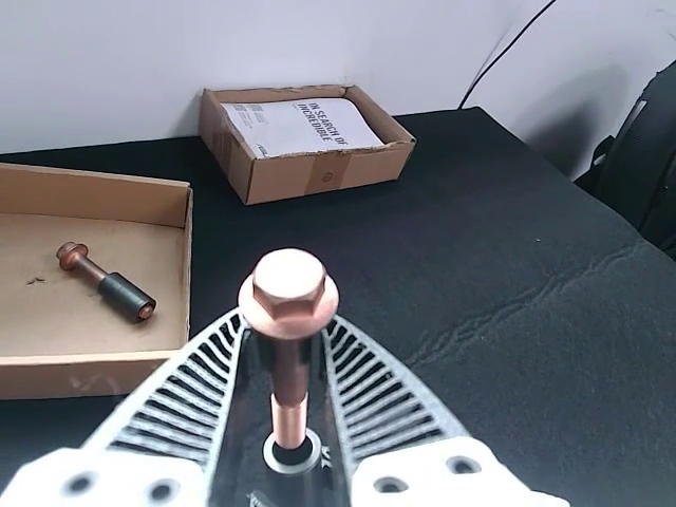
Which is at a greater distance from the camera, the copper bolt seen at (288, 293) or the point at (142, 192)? the point at (142, 192)
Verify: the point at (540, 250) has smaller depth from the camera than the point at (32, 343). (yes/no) no
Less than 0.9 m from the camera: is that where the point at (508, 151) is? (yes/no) yes
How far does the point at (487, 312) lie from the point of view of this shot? 0.421 m
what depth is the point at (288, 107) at 0.528 m
